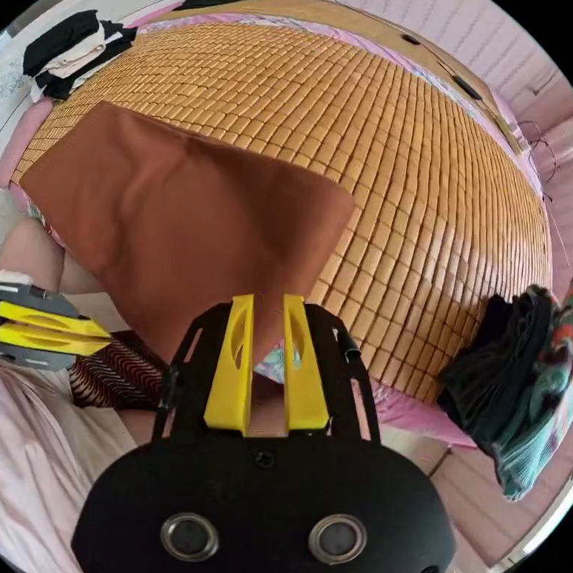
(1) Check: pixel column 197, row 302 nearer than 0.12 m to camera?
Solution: No.
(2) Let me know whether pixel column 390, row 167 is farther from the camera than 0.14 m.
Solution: Yes.
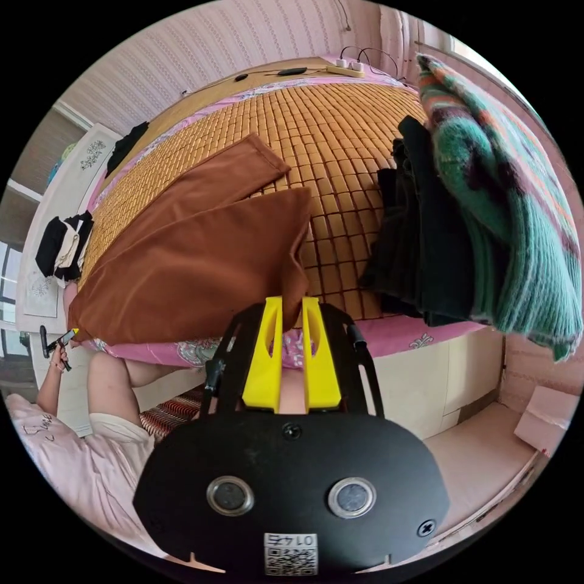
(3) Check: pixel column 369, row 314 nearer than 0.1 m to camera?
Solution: No.
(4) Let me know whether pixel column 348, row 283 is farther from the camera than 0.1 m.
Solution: Yes.
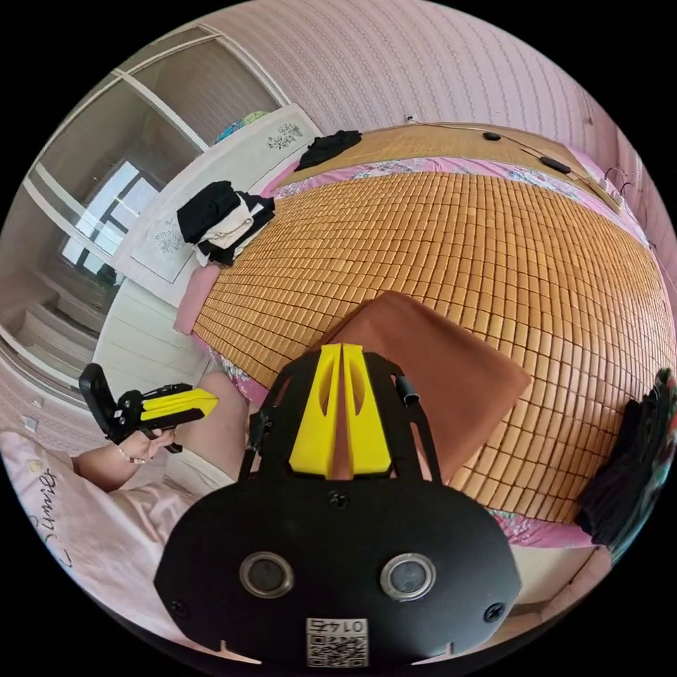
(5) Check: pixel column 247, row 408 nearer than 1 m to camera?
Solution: Yes.
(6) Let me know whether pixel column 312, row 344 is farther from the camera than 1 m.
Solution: No.
